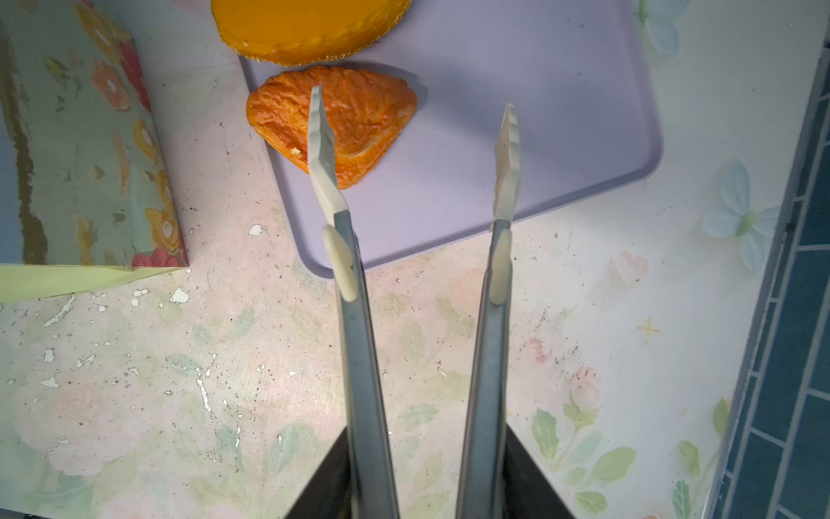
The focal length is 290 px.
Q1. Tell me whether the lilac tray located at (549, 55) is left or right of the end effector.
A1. Right.

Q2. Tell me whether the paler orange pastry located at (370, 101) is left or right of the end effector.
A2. Left.

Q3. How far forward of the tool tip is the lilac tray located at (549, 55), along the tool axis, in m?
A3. ~0.296 m.

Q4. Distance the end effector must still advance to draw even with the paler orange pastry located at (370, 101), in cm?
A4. ~21.9 cm.

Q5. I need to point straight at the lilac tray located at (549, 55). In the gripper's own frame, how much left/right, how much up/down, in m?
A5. 0.133 m right and 0.138 m up.

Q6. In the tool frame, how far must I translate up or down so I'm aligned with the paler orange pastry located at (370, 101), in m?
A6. 0.096 m up.

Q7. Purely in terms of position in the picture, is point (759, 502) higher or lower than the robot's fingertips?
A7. Lower.

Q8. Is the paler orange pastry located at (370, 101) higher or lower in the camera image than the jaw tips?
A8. Higher.

